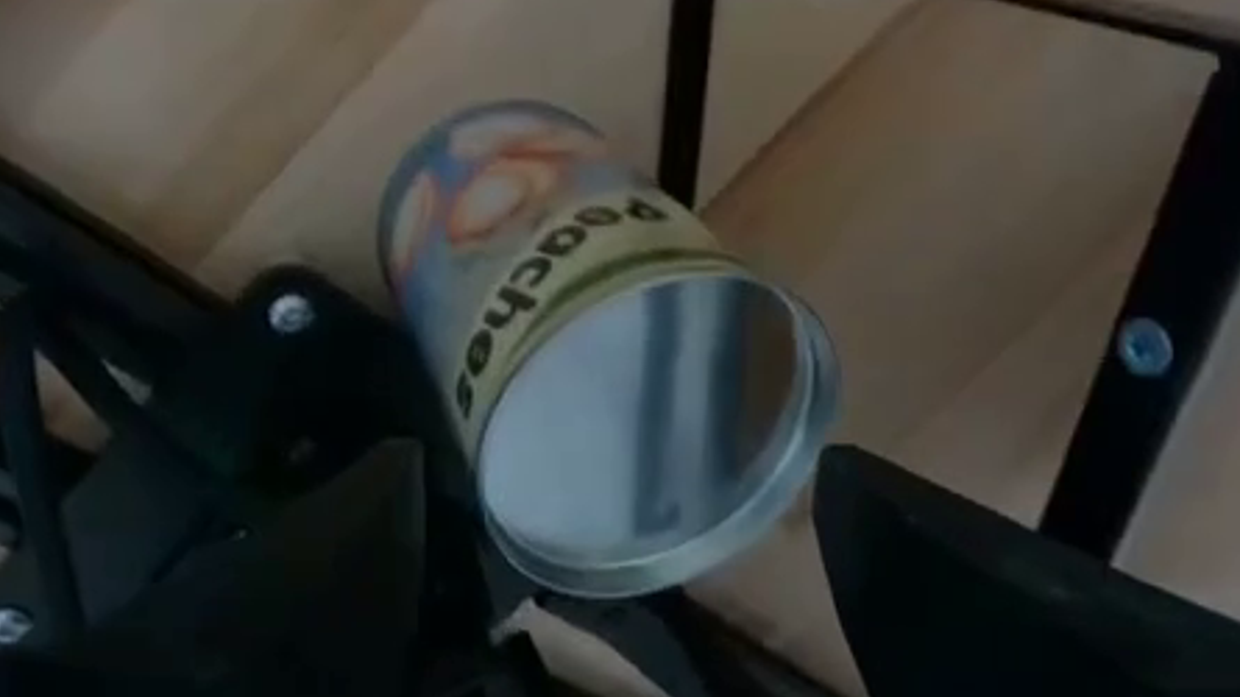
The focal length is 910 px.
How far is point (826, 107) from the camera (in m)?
0.26
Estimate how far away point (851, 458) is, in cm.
10.0
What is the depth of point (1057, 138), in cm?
28.9
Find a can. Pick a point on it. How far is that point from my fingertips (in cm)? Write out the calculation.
Where the fingertips would meet: at (641, 493), depth ≈ 11.0 cm
Can: at (636, 369), depth ≈ 15.9 cm
Forward = object depth - fingertip depth = 15.9 - 11.0 = 4.9 cm
Right of the fingertips ≈ 0.4 cm
Down from the fingertips ≈ -1.3 cm
Distance = sqrt(forward^2 + right^2 + down^2) = sqrt(4.9^2 + 0.4^2 + (-1.3)^2) = 5.1 cm
